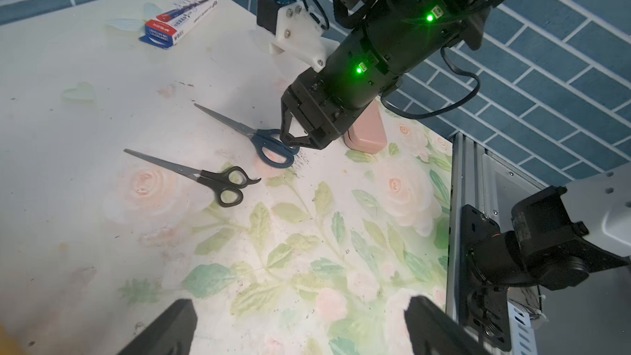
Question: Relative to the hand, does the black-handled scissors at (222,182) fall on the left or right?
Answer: left

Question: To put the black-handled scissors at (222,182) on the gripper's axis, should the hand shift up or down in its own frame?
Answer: down

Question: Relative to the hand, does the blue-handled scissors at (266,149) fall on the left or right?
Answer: left

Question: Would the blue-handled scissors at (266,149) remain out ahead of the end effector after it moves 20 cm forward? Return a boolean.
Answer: True

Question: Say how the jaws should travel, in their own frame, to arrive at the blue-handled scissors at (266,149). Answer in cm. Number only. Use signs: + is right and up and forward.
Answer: -5.1, -5.1, 25.7

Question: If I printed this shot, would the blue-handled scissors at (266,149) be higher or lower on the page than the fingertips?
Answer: Higher

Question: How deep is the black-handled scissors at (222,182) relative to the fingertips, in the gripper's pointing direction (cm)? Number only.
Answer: 19.3

